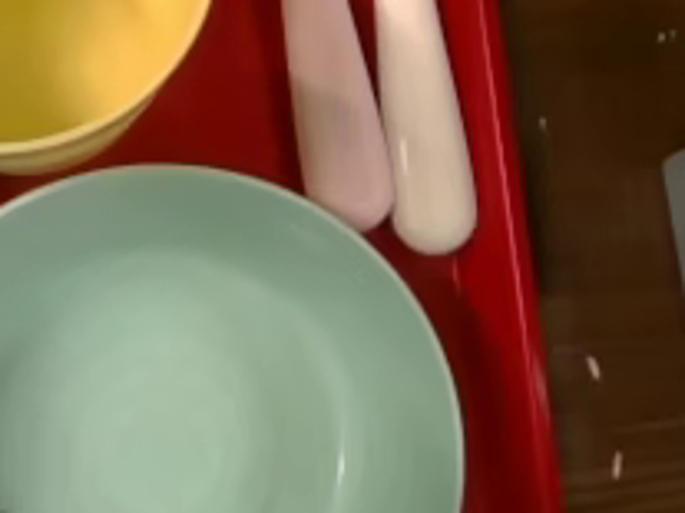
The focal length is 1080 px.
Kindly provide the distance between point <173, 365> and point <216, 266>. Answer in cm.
~2.6 cm

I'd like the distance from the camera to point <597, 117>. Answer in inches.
Roughly 11.6 in.

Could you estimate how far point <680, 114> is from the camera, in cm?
Looks like 30.0 cm.

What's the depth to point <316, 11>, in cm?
Approximately 27.0 cm.

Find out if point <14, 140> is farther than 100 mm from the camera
yes

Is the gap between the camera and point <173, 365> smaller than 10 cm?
no

